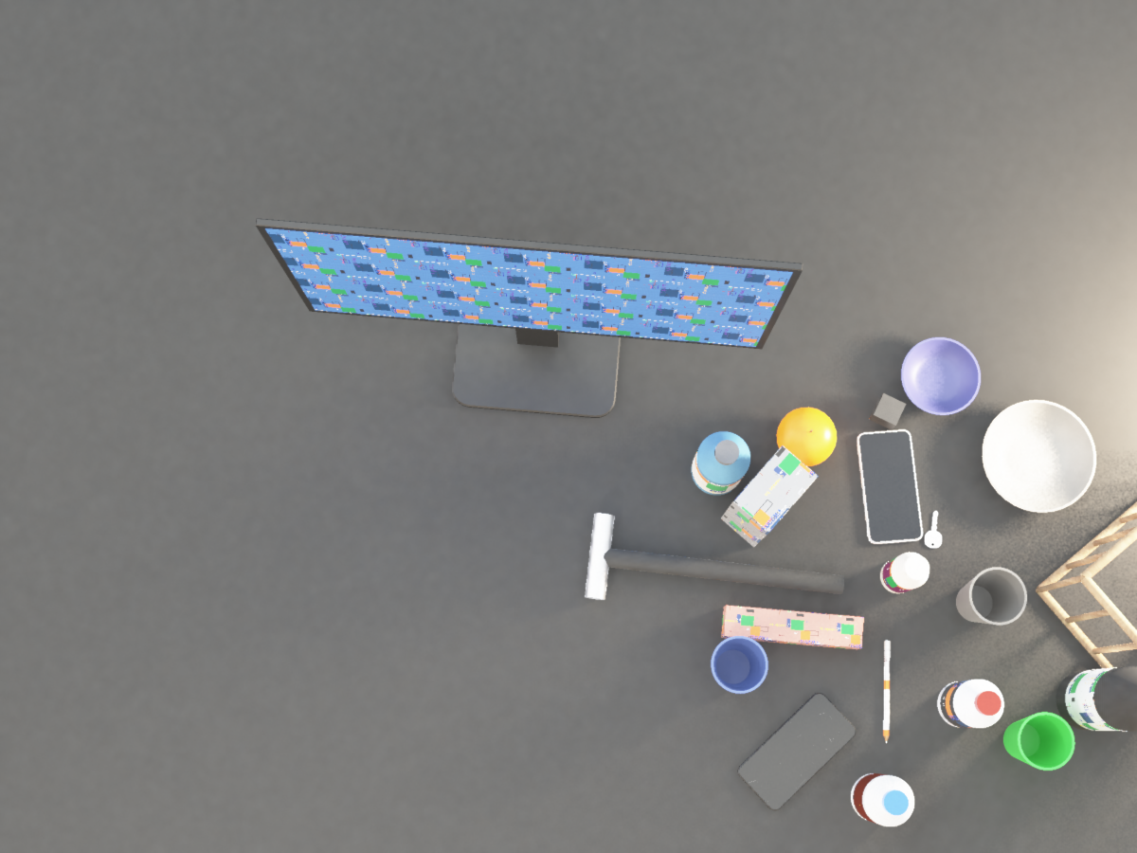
Could you work out the distance between the hammer near <691, 567> and the phone near <889, 486>? Use feet.
roughly 0.9 feet
Looking at this photo, what's the depth of the hammer near <691, 567>? Use feet.
Looks like 6.8 feet.
What depth would a depth sensor at the camera report for the phone near <889, 486>? Use feet.
Depth: 6.9 feet.
Tell me how far it is between the bowl near <1038, 456> and the cup near <1040, 740>. Use feet.
They're about 1.2 feet apart.
Where along the depth axis is the surface at <679, 794>, counting from the camera? Use feet.
That's 6.7 feet.
Tell me the distance between the camera and the bowl near <1038, 456>. Use feet.
Looks like 6.9 feet.
